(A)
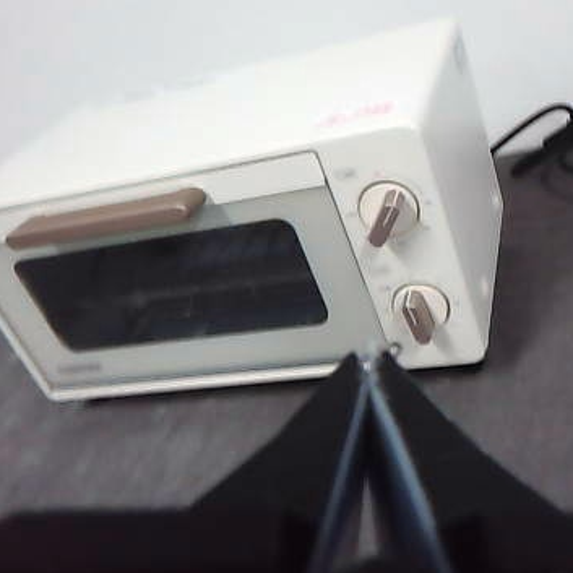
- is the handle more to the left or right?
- left
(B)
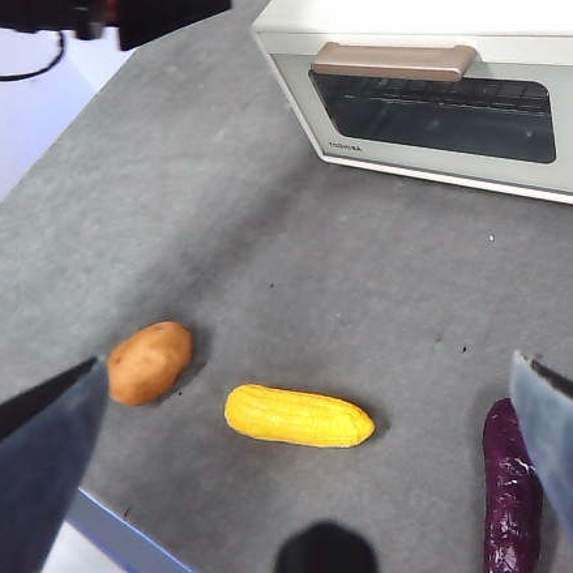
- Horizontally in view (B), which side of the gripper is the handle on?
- right
